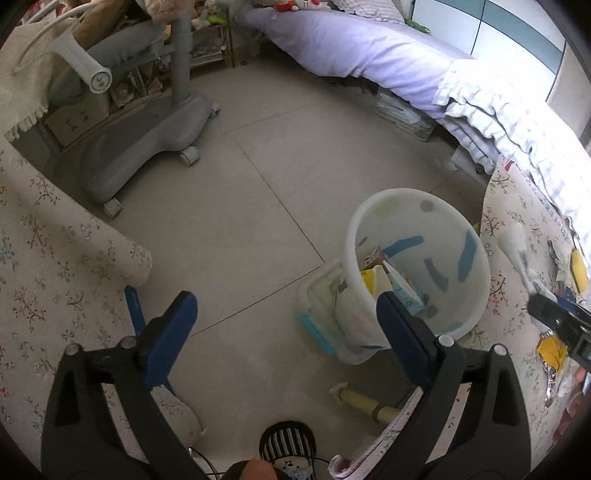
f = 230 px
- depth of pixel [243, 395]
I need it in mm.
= 373
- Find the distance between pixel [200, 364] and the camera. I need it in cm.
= 40.2
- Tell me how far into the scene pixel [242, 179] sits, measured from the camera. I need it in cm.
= 64.6
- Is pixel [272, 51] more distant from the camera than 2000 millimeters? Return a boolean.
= false
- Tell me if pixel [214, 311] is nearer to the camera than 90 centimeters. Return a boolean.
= true
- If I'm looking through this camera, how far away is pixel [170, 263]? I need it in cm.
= 51.4
